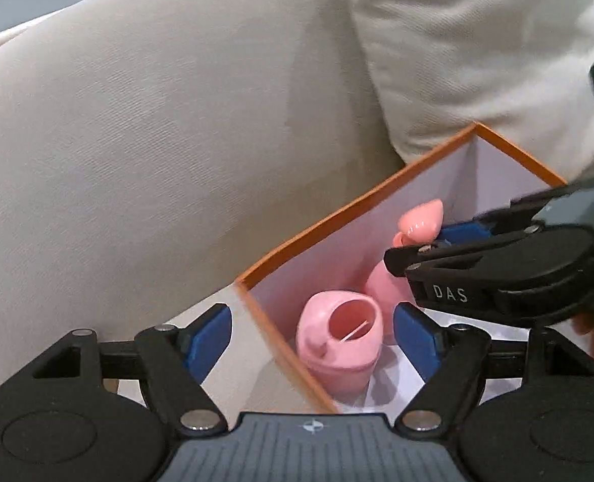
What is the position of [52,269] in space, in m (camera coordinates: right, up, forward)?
(-0.223, -0.029, 0.293)

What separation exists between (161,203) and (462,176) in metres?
0.259

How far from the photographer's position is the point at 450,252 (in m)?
0.137

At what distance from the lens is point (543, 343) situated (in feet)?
0.258

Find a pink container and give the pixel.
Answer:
(341,345)

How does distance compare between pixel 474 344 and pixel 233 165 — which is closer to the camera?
pixel 474 344

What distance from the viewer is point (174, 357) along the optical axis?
8.5 centimetres

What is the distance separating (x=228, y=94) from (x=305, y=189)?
0.404 ft

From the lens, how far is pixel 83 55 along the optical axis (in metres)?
0.257

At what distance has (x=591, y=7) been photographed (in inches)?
11.13

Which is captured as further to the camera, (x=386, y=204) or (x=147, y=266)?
(x=147, y=266)

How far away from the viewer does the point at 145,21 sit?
272mm

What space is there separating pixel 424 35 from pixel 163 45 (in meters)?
0.226

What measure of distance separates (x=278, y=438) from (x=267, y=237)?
32.8 centimetres

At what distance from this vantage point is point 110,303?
1.079ft

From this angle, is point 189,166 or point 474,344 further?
point 189,166

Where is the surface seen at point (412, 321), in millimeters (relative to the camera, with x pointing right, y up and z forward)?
(37, -26, 117)

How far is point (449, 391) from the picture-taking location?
0.068 m
